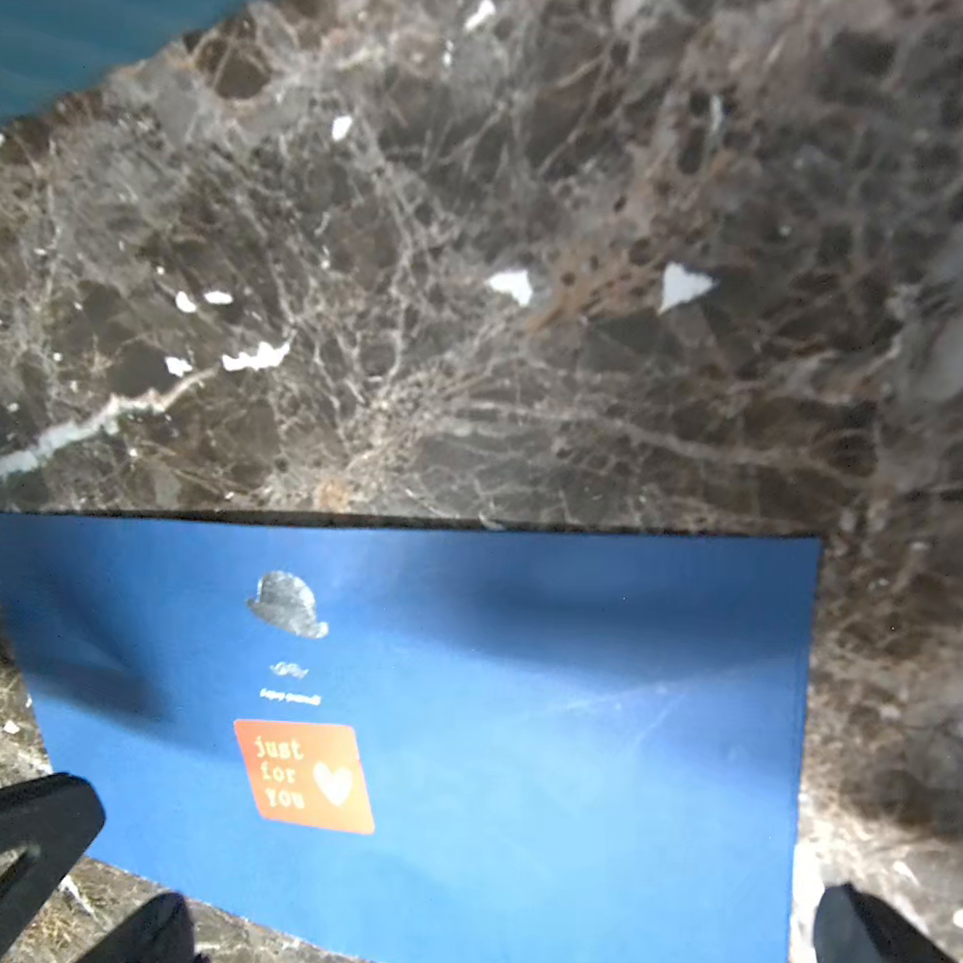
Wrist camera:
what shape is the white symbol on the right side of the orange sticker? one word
Heart
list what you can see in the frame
A blue envelope or card with a hat print and an orange sticker, a brown marbled stone surface, dark gripper parts, and a teal area in the corner.
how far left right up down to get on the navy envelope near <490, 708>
0.4 centimetres left and 0.1 centimetres up
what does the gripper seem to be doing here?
It looks to be reaching over a flat item on a stone surface, possibly to pick it up.
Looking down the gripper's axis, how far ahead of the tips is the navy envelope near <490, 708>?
4.4 centimetres
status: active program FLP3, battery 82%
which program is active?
The active program is FLP3.
